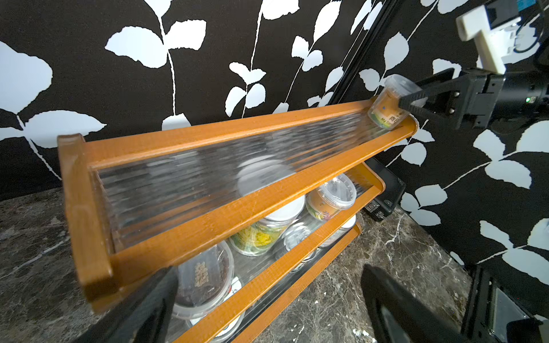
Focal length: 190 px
<question>How far left or right should I steer the arm to line up with the pale round lid at (290, 210)? Roughly is fine.</question>
<answer>2cm right</answer>
<question>How much more must the gripper move forward for its fingers to be level with the pale round lid at (290, 210)? Roughly is fine.</question>
<answer>around 10cm</answer>
